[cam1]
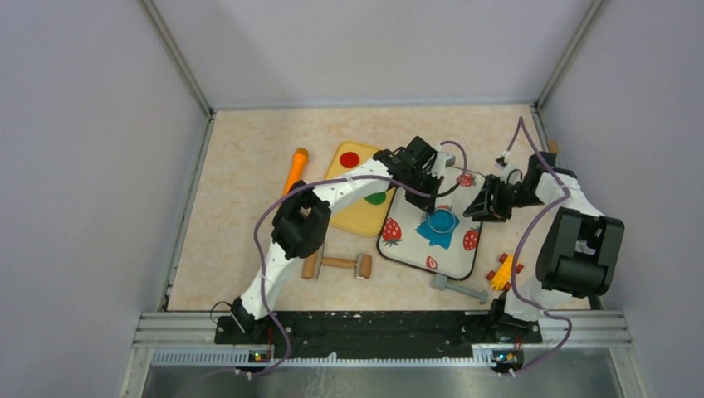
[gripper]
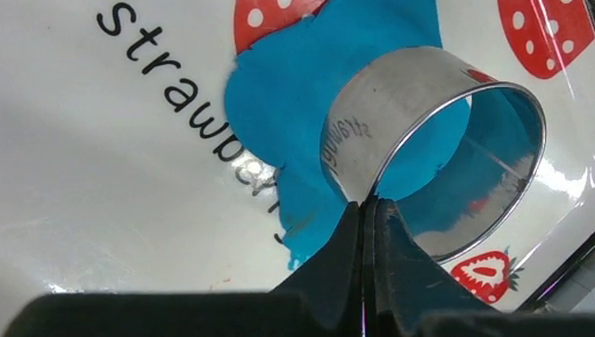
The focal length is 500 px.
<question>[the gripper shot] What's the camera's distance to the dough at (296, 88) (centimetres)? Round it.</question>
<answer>19 cm</answer>
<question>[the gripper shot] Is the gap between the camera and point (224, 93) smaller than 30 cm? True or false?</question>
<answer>True</answer>
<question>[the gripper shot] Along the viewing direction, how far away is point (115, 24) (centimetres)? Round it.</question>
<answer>16 cm</answer>
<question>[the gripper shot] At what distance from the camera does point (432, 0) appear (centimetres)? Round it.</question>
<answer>19 cm</answer>
